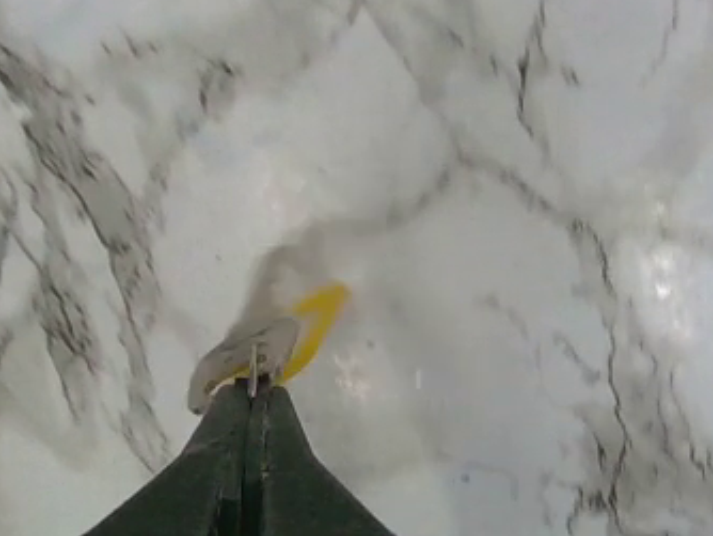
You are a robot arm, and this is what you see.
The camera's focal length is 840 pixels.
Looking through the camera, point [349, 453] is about 218 millimetres away.
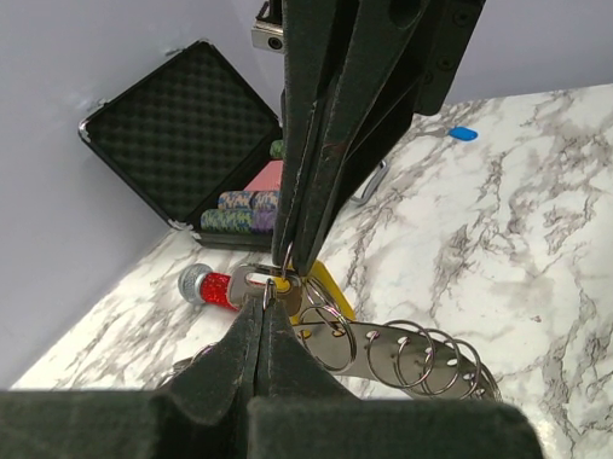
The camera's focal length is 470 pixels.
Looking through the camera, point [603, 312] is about 384 millimetres away.
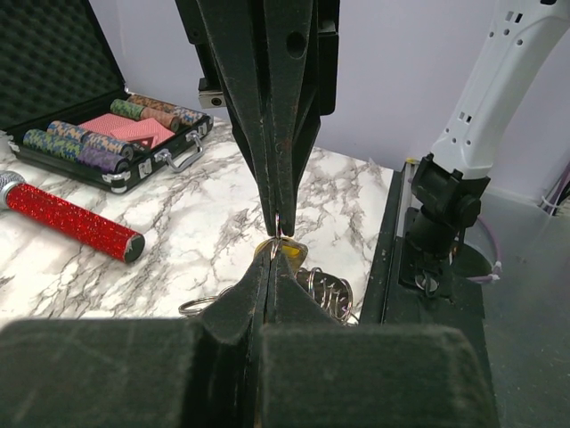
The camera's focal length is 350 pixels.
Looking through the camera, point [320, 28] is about 162 millimetres away.
